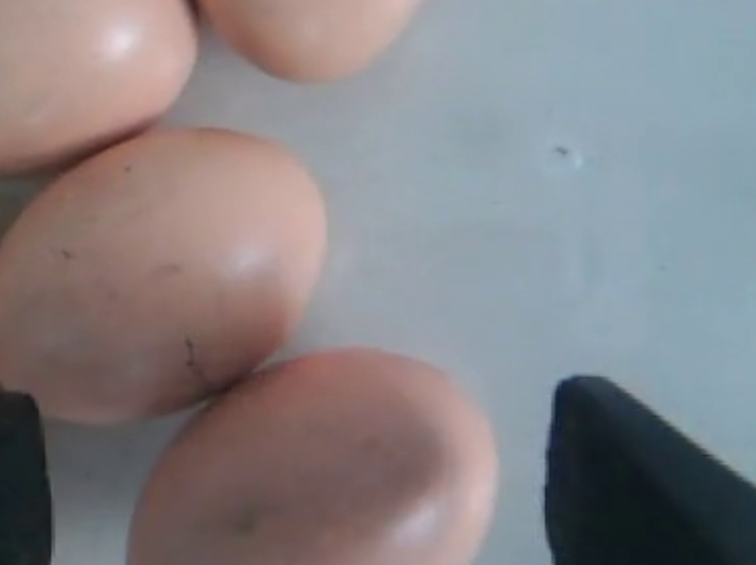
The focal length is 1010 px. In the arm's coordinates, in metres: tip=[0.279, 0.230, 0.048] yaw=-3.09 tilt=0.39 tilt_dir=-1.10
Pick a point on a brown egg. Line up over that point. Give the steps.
Brown egg: pixel (316, 525)
Where the gripper would land: (318, 414)
Error right in the image ≈ 0.000 m
Error up in the image ≈ -0.013 m
Image right, in the arm's axes = (cos(yaw), sin(yaw)) = (cos(-3.09), sin(-3.09)) = (-0.999, -0.052)
Image up, in the arm's axes = (-sin(yaw), cos(yaw)) = (0.052, -0.999)
Move = error right * image right + error up * image up = 0.000 * (-0.999, -0.052) + (-0.013) * (0.052, -0.999) = (-0.001, 0.013) m
Target = tip + move = (0.279, 0.230) + (-0.001, 0.013) = (0.278, 0.243) m
Distance to move = sqrt((-0.001)^2 + 0.013^2) = 0.013 m
Already lined up (within 0.02 m)? 0.013 < 0.02, so yes
